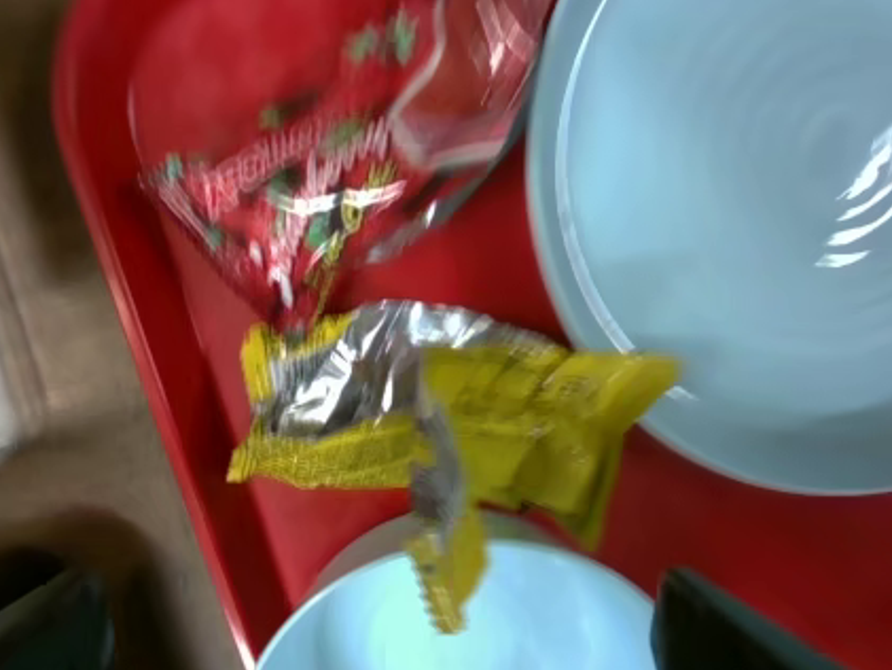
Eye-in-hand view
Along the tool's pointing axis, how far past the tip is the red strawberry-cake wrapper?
9.9 cm

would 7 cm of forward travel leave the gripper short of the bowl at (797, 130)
yes

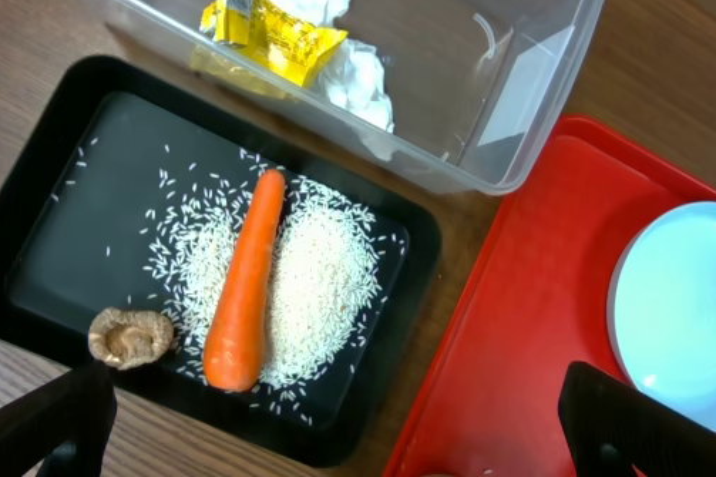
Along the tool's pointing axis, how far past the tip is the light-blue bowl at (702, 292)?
25.8 cm

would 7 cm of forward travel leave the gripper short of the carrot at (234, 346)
yes

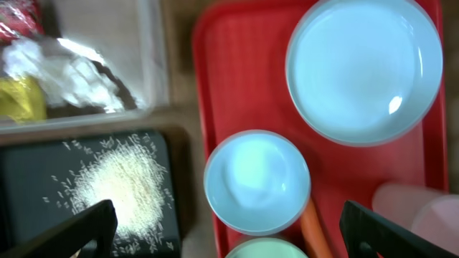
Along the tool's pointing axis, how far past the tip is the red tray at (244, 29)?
25.4 cm

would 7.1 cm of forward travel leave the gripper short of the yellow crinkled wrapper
yes

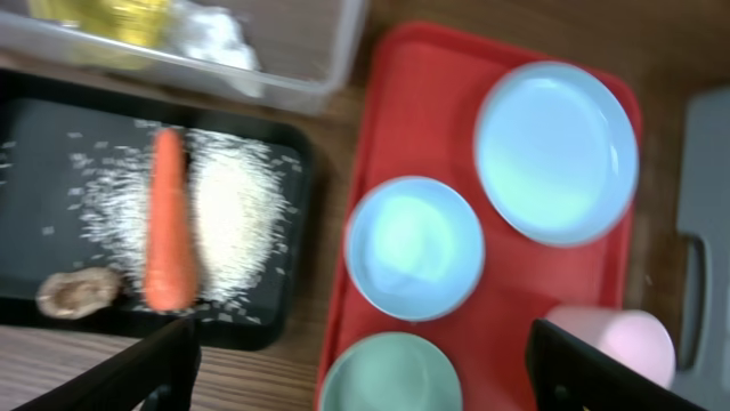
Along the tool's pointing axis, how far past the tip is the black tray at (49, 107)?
24.6 cm

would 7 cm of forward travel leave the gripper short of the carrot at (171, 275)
yes

